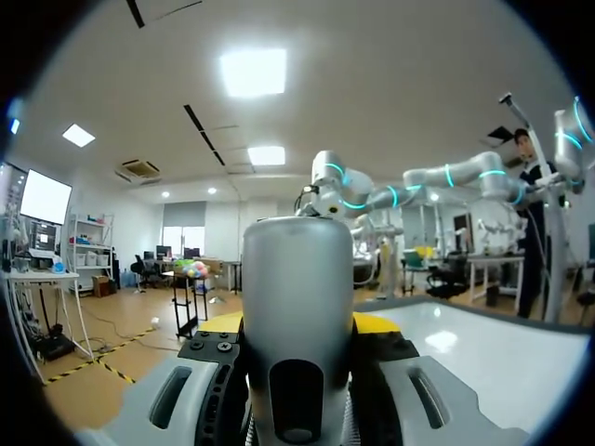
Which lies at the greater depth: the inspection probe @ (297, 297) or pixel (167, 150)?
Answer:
pixel (167, 150)
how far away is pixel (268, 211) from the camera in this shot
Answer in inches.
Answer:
190.9 inches
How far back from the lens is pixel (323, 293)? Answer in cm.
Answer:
7.3 centimeters
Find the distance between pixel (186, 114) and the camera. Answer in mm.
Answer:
1804 millimeters
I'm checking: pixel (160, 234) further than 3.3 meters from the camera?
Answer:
yes
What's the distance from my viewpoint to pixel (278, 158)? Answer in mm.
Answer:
3306 millimeters
